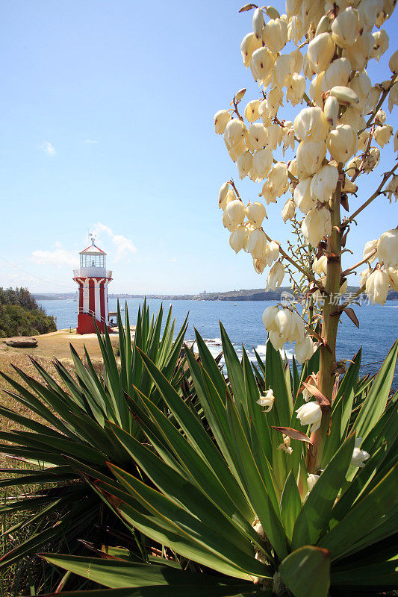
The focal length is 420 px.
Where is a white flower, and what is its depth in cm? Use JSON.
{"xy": [345, 27], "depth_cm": 53.1}
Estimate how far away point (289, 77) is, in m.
0.646
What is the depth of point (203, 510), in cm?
67.1
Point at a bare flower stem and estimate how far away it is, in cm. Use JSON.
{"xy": [328, 332], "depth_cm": 64.3}
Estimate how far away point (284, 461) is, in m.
0.772
